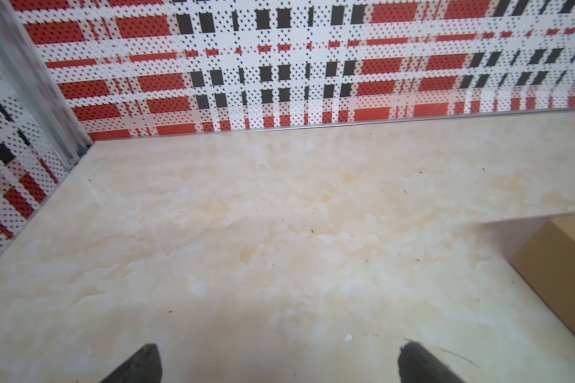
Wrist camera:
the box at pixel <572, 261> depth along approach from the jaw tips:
3.3 inches
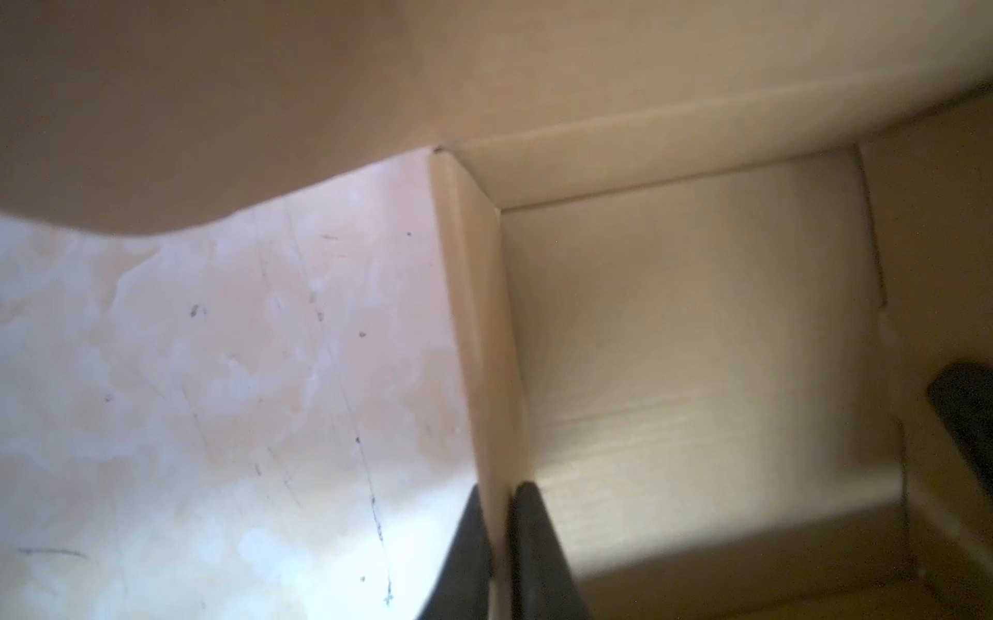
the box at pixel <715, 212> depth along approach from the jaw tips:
2.3 inches
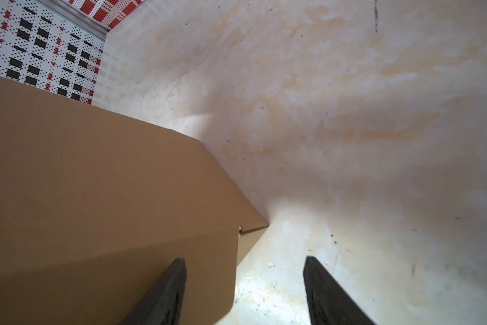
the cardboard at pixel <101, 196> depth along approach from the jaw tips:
0.8 inches
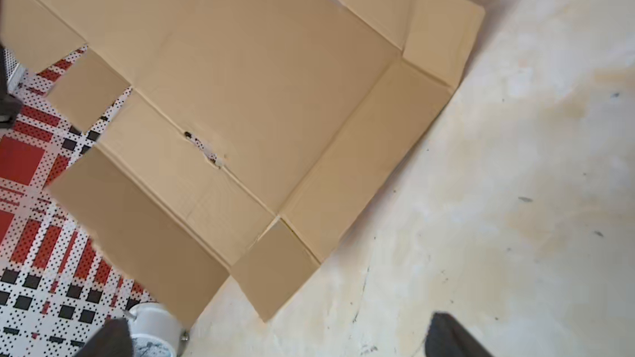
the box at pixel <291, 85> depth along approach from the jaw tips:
7.7 inches
